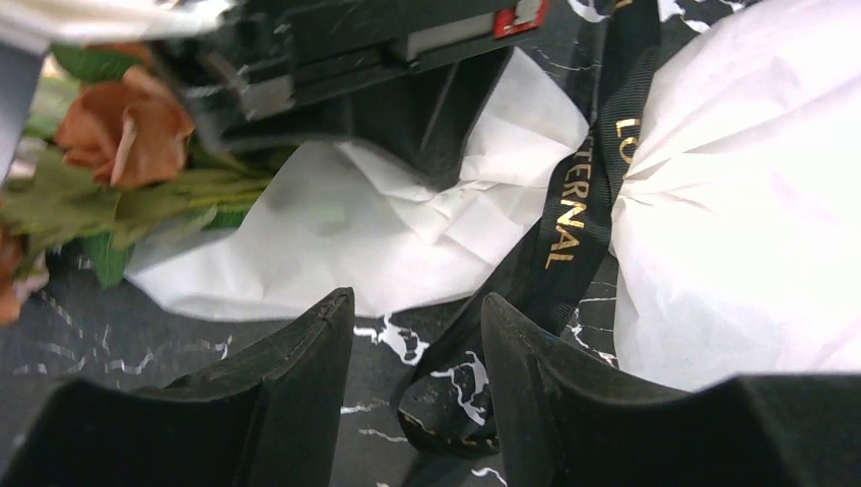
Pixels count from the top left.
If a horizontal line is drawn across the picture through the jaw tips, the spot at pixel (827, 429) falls below it.
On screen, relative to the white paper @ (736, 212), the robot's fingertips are lower.
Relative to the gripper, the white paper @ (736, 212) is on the right.
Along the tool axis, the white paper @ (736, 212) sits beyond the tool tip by 0.031 meters.
